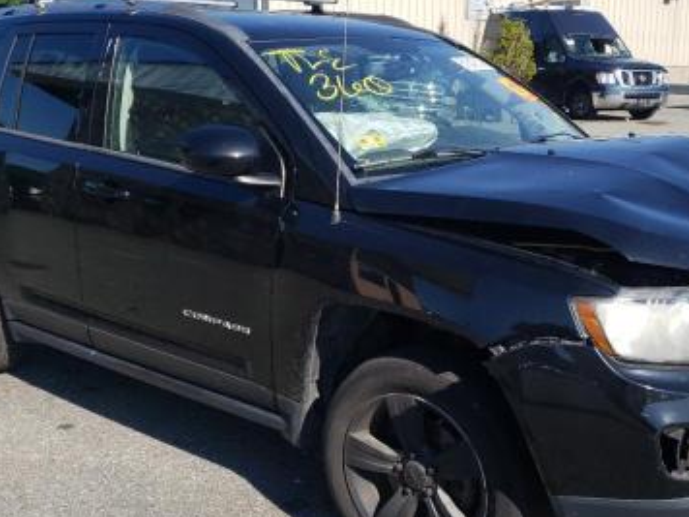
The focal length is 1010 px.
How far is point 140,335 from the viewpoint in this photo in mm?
4134

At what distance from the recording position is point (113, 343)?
168 inches

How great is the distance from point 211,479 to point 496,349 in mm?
1720

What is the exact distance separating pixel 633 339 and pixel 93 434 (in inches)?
109

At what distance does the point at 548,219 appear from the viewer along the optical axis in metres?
2.86

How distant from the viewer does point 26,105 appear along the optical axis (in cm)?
480

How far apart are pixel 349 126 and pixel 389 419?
1.08m

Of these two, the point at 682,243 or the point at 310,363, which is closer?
the point at 682,243

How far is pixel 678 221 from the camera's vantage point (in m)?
2.90

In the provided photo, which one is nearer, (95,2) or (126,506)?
(126,506)

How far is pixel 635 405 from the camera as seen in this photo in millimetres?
2676

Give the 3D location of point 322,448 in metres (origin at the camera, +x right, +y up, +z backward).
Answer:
(-0.08, -0.66, -3.47)

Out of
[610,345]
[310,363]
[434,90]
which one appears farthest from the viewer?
[434,90]

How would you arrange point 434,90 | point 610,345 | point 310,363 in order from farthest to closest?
point 434,90 > point 310,363 > point 610,345

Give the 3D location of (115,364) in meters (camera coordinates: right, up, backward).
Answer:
(-0.97, -0.45, -4.32)

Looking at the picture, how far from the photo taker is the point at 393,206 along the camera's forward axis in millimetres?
3217

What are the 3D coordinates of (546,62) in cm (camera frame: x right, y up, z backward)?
(474, 458, -2362)

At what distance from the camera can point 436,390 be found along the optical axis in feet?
10.0

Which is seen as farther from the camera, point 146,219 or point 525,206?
point 146,219

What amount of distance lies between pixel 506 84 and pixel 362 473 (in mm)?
2108

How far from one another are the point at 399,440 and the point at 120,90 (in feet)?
6.51

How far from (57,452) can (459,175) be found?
2273 millimetres

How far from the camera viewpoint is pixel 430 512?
10.5 ft
